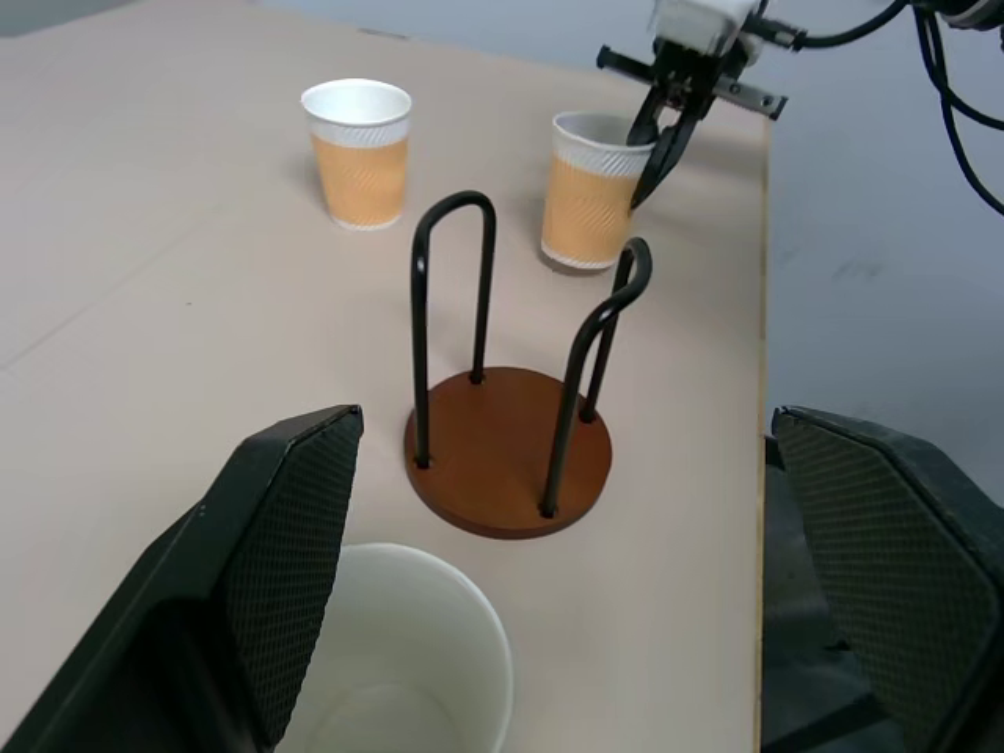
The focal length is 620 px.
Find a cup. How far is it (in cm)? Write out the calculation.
Pixel: (371, 160)
Opposite edges: (356, 79), (356, 228)
Apparent size = 228 - 79 = 149 px
Real size ≈ 10.2 cm
Depth = focal length * real size / apparent size = 620 * 10.2 / 149 = 42.4 cm
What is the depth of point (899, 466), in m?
0.073
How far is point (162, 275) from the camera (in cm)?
39.4
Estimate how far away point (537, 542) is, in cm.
28.1
